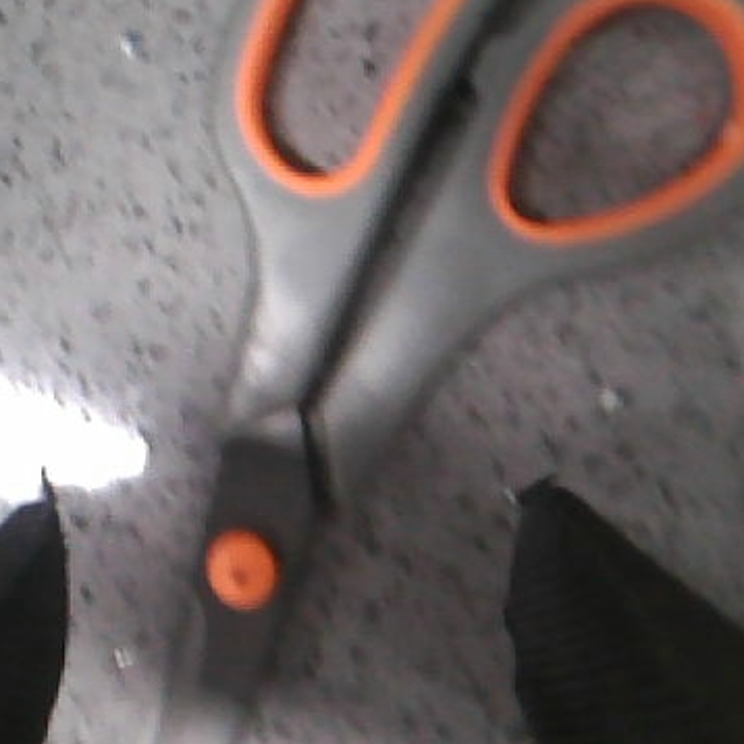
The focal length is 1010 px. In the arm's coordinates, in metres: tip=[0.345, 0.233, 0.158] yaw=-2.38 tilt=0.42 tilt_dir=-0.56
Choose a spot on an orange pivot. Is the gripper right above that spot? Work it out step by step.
Orange pivot: at (242, 566)
Going straight down, the gripper lands at: (326, 521)
Error right in the image ≈ -0.013 m
Error up in the image ≈ -0.006 m
Image right, in the arm's axes = (cos(yaw), sin(yaw)) = (cos(-2.38), sin(-2.38)) = (-0.724, -0.690)
Image up, in the arm's axes = (-sin(yaw), cos(yaw)) = (0.690, -0.724)
Move = error right × image right + error up × image up = -0.013 × (-0.724, -0.690) + (-0.006) × (0.690, -0.724) = (0.005, 0.013) m
Goal = tip + move = (0.345, 0.233) + (0.005, 0.013) = (0.350, 0.246) m
Distance to move = √(0.005² + 0.013²) = 0.014 m
Lined up (within 0.02 m)? 0.014 < 0.02, so yes
